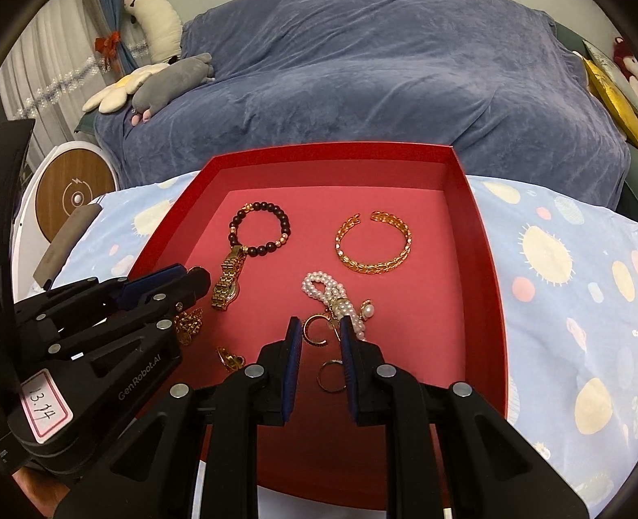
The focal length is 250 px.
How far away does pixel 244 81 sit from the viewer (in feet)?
2.36

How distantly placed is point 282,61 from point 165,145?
1.856 ft

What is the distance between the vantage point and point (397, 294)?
16.1 cm

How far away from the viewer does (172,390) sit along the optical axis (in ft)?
0.21

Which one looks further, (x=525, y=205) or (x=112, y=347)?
(x=525, y=205)

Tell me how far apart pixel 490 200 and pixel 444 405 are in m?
0.22

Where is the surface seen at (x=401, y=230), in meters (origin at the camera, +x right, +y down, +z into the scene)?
(0.065, -0.023, 0.190)

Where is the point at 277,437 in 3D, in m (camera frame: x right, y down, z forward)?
(-0.024, 0.103, 0.118)

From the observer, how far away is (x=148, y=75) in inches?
27.30

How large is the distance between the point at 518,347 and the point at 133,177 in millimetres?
1300

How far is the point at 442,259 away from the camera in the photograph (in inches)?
6.66

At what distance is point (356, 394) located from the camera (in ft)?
0.24

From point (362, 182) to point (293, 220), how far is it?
74 millimetres

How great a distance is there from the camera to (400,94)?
50.5cm

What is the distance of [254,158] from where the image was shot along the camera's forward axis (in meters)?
0.23

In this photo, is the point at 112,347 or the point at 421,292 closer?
the point at 112,347

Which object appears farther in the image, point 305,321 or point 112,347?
point 305,321
